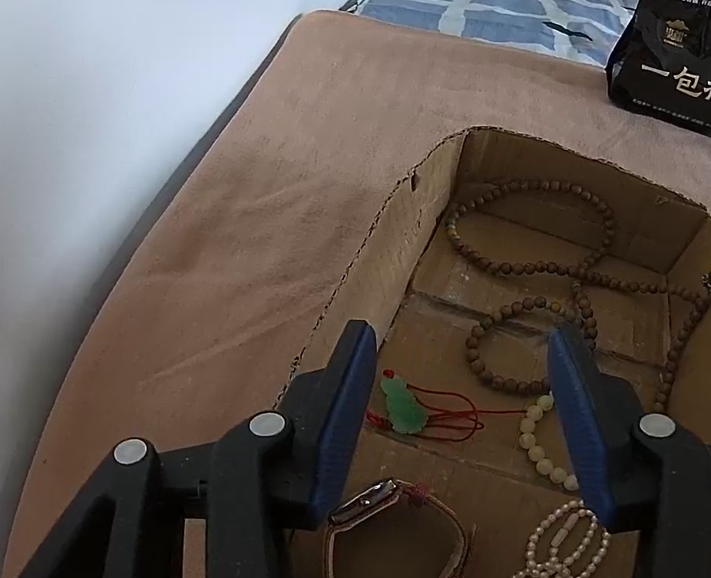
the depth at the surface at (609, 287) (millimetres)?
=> Approximately 253 mm.
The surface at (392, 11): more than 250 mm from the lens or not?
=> yes
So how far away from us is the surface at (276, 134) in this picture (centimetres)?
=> Close to 35.1 cm.
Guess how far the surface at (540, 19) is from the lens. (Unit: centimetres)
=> I'd estimate 56.1 cm.
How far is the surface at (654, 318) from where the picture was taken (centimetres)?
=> I'd say 23.9 cm.
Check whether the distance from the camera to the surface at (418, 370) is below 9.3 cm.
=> no
